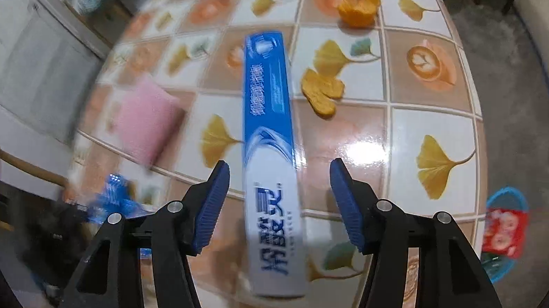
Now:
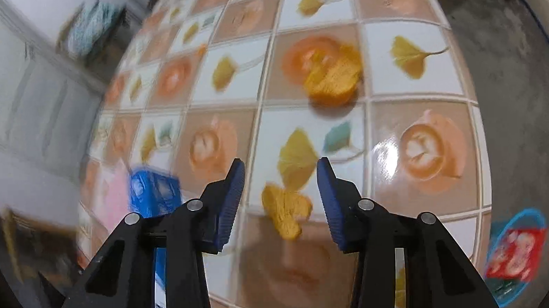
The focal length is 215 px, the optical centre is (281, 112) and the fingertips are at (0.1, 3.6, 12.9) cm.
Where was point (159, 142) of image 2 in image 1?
[192, 55]
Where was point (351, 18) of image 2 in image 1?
out of view
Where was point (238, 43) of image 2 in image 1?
out of view
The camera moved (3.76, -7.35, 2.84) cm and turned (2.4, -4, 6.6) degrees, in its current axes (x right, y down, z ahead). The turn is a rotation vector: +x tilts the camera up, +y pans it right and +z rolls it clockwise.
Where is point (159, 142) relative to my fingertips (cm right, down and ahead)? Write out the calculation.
Match in image 1: (192, 55)
Lens distortion: too large to triangulate
Estimated depth ≈ 19.2 cm
Right of the camera ≈ -12.5 cm
Down from the camera ≈ 3.1 cm
From the fingertips = (right, down, depth) − fingertips = (-12.5, 3.1, 19.2) − (0.1, 3.6, 12.9) = (-12.6, -0.5, 6.3) cm
Would the fingertips close on that exact spot? no
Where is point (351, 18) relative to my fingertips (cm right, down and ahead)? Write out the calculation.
Match in image 1: out of view, so can't triangulate
Estimated depth ≈ 17.8 cm
Right of the camera ≈ 6.5 cm
Down from the camera ≈ -8.7 cm
From the fingertips = (right, down, depth) − fingertips = (6.5, -8.7, 17.8) − (0.1, 3.6, 12.9) = (6.4, -12.3, 4.9) cm
Would the fingertips close on that exact spot? no
